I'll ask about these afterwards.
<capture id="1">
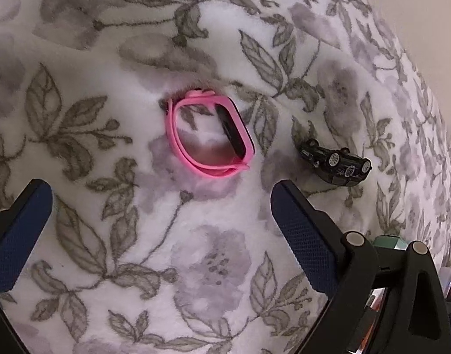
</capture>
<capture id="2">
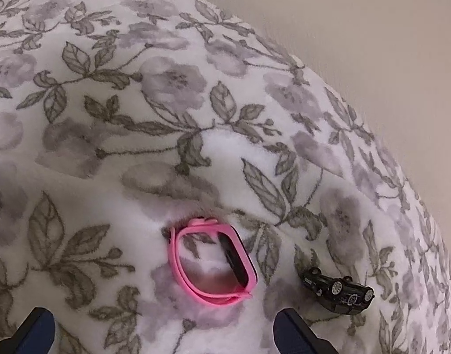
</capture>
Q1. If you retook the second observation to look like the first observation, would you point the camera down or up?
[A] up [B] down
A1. B

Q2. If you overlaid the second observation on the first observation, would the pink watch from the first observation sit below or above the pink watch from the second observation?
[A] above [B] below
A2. A

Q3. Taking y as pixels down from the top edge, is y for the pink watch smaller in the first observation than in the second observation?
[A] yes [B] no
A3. A

